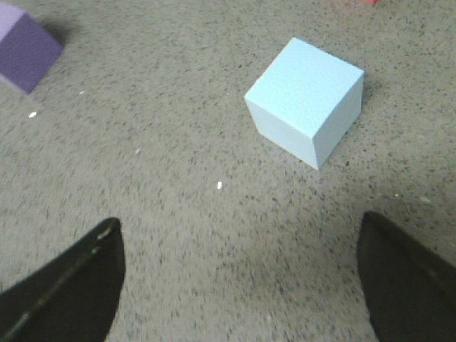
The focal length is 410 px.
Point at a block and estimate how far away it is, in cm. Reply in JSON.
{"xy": [304, 100], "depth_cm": 27.7}
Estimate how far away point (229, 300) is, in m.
0.290
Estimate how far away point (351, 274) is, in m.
0.280
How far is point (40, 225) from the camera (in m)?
0.351
